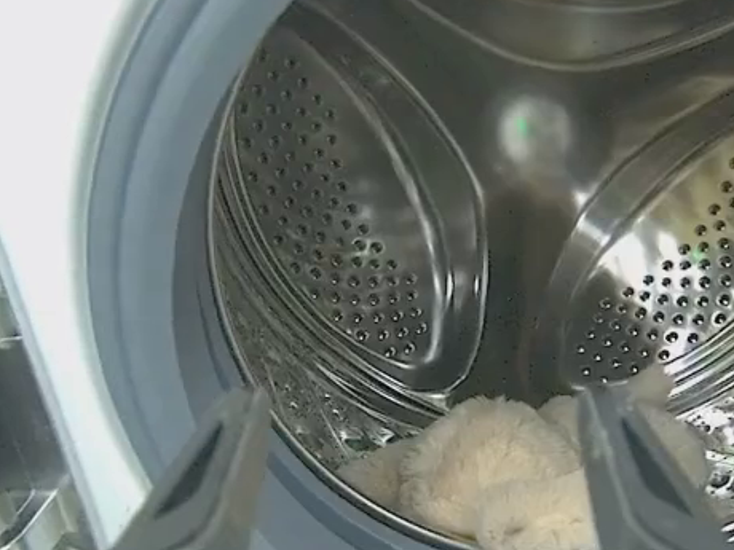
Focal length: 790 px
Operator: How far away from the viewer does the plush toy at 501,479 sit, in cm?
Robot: It's about 39.4 cm away.
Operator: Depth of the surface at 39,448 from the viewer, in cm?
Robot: Roughly 27.7 cm.
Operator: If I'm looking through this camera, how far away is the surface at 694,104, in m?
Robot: Estimated at 0.577 m.
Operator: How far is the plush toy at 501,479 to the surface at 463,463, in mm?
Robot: Somewhere around 25 mm.
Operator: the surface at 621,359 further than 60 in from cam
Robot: No.
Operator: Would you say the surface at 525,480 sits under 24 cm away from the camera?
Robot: No.
